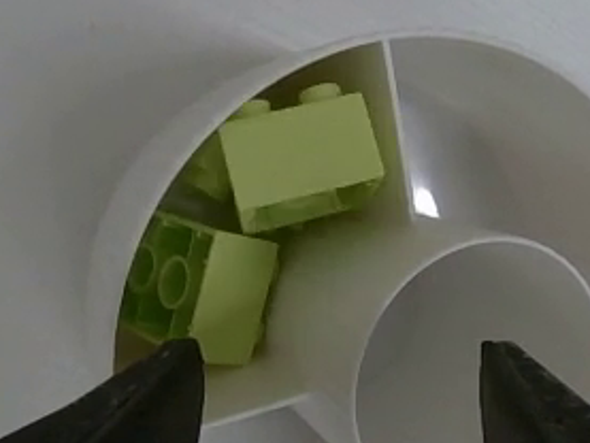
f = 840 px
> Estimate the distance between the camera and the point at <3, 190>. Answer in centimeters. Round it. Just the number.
25
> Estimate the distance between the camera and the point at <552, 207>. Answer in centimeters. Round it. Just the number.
24
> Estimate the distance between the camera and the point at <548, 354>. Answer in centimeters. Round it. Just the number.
19
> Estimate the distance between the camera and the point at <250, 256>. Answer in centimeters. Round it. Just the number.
20
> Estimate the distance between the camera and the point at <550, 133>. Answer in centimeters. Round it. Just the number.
22
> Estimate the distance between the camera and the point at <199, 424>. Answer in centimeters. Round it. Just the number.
15
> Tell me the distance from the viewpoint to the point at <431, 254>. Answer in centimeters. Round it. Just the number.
16
